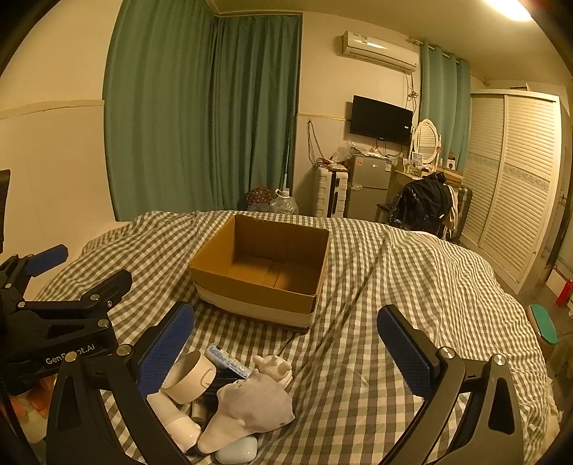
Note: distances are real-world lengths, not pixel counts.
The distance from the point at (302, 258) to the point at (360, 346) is 26.8 centimetres.
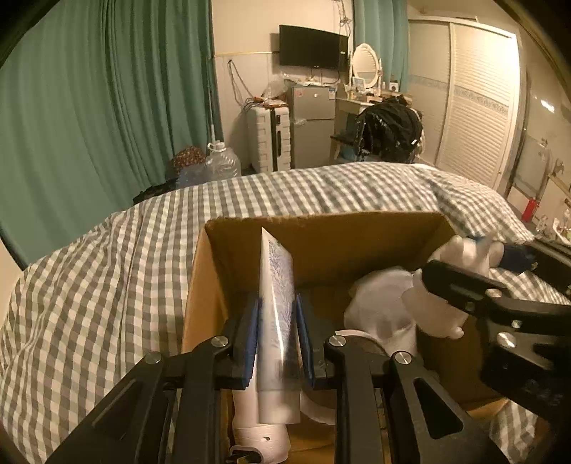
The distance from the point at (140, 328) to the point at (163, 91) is 208.4 centimetres.
